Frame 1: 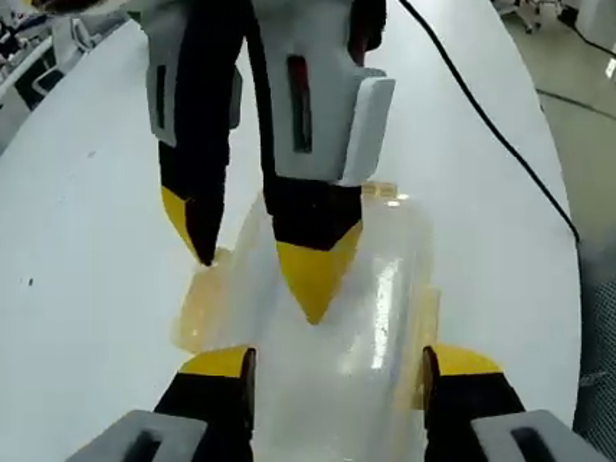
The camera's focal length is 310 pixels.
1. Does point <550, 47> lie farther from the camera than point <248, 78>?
yes
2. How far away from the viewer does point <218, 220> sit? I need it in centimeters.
I'd say 15.2 cm.
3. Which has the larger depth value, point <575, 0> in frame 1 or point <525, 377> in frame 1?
point <575, 0> in frame 1
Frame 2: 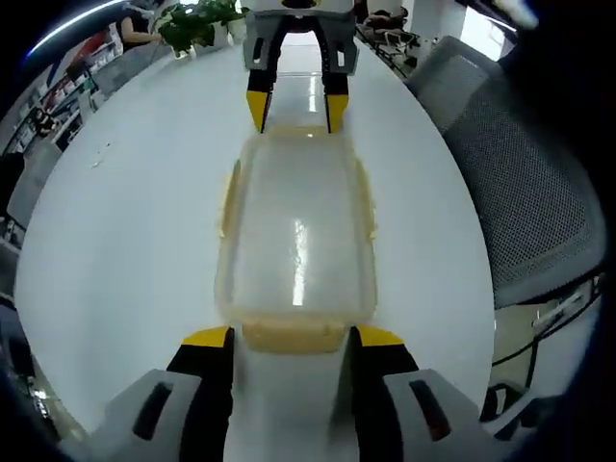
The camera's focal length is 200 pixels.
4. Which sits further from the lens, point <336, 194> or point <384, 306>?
Probably point <336, 194>.
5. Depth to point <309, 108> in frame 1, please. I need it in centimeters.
The depth is 8.0 cm.
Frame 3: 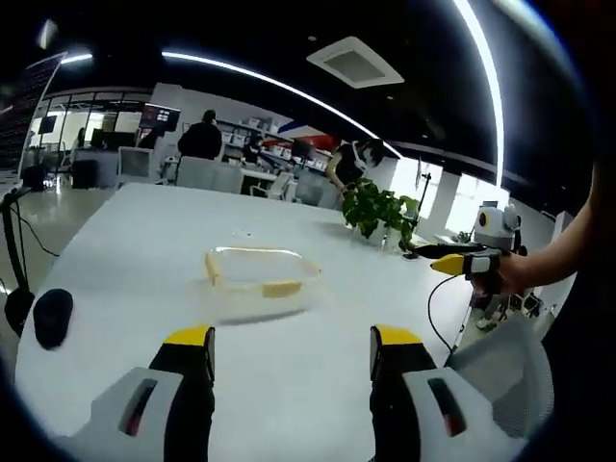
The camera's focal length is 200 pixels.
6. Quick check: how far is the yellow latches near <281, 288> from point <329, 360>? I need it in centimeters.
It comes to 12.6 cm.
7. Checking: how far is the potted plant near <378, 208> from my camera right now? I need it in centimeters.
Estimated at 82.8 cm.
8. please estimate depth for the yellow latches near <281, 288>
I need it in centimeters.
The depth is 27.7 cm.
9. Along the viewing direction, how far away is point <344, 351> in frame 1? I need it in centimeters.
The depth is 20.2 cm.
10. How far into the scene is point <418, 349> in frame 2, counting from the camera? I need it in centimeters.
It's about 11.3 cm away.
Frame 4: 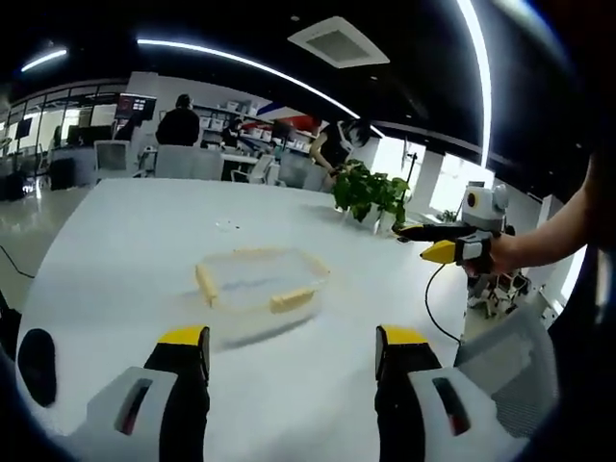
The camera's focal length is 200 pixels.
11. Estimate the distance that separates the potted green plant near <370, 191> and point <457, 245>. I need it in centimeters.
Roughly 61.3 cm.
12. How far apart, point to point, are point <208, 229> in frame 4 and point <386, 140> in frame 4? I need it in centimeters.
I'd say 627.9 cm.
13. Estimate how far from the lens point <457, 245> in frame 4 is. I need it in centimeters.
20.5 cm from the camera.
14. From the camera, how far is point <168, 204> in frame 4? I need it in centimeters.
55.2 cm or so.
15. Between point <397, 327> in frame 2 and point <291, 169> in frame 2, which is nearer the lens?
Pretty sure it's point <397, 327> in frame 2.
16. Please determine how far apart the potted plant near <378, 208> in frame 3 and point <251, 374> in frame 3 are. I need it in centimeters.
The distance is about 79.2 cm.
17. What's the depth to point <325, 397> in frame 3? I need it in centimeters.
That's 18.2 cm.
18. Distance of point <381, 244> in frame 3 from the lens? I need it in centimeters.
91.4 cm.
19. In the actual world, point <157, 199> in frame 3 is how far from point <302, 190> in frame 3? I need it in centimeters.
About 200.5 cm apart.
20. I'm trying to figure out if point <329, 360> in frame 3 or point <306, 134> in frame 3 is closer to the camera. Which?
I'd say point <329, 360> in frame 3.
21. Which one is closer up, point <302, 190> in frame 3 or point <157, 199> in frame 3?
Point <157, 199> in frame 3.
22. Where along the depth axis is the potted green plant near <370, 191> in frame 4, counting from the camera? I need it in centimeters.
About 78.4 cm.
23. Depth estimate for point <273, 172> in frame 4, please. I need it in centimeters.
Approximately 314.9 cm.
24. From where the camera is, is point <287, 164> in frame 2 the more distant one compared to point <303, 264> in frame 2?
yes
